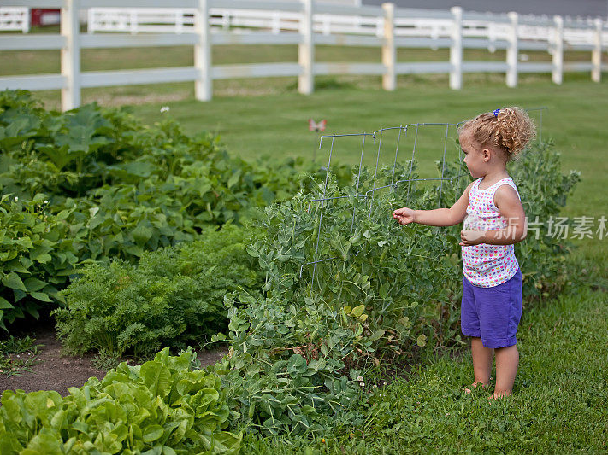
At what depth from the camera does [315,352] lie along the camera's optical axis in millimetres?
3218

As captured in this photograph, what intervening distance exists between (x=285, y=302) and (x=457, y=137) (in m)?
1.84

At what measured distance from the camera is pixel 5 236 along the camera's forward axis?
3.83m

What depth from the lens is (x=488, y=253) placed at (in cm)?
326

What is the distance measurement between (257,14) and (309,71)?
1308 cm

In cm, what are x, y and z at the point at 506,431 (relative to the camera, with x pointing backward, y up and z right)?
(-299, -82, 81)

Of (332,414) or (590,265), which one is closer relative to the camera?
(332,414)

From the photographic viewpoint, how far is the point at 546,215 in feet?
15.1

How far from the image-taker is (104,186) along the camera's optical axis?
490cm

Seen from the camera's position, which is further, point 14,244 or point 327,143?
point 327,143

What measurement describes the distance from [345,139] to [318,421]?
23.8 feet

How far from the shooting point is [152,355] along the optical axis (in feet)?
12.2

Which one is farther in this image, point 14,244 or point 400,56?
point 400,56

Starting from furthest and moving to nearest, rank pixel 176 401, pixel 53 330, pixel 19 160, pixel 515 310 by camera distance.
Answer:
1. pixel 19 160
2. pixel 53 330
3. pixel 515 310
4. pixel 176 401

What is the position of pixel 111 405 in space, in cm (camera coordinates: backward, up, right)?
(-253, -60, -65)

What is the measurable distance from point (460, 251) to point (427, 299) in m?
0.58

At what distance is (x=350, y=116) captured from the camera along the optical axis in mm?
11283

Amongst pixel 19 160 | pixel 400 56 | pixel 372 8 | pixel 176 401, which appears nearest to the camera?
pixel 176 401

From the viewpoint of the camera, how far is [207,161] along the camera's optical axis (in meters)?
5.67

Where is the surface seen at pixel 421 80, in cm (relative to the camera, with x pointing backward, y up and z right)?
(-1746, 345, 275)

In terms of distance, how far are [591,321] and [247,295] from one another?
2.08 m

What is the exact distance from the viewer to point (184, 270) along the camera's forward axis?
3988mm

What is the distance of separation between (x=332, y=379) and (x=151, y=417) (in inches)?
33.0
